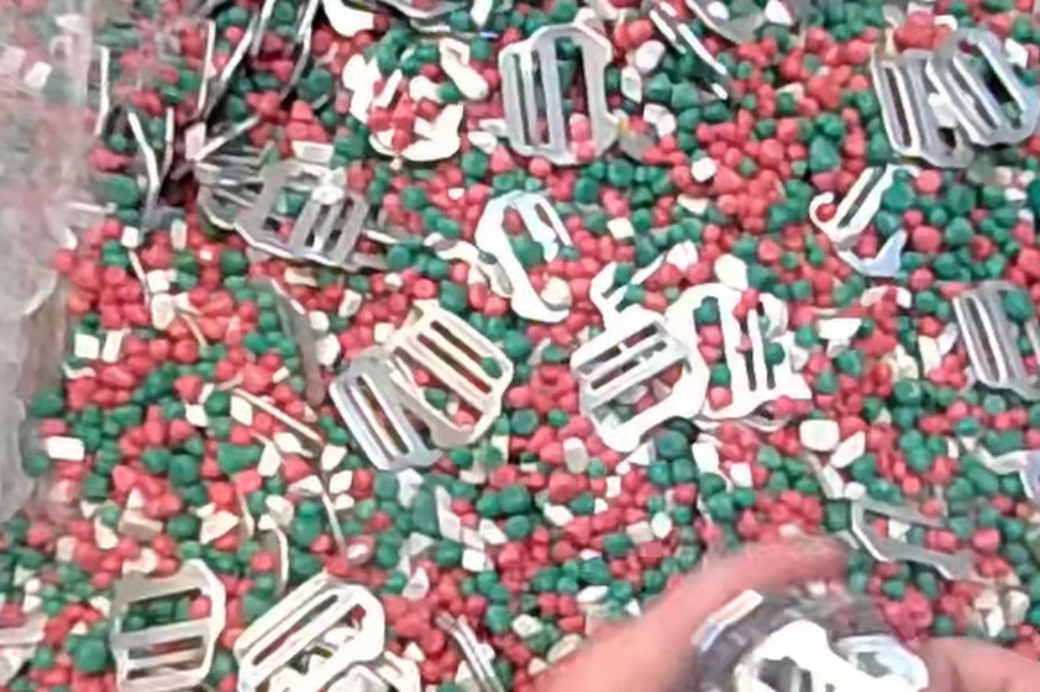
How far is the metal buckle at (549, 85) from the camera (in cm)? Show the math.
Endpoints: (558, 24), (558, 165)
Real span ≈ 6.0 cm
Span in pixels = 165 − 24 = 141 px
Focal length ≈ 1150 px
Distance from the camera = focal length × real span ÷ span in pixels = 1150 × 6.0 ÷ 141 = 48.9 cm
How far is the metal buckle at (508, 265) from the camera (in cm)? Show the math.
Endpoints: (497, 196), (564, 319)
Real span ≈ 6.0 cm
Span in pixels = √((564 − 497)² + (319 − 196)²) = 140 px
Distance from the camera = focal length × real span ÷ span in pixels = 1150 × 6.0 ÷ 140 = 49.3 cm
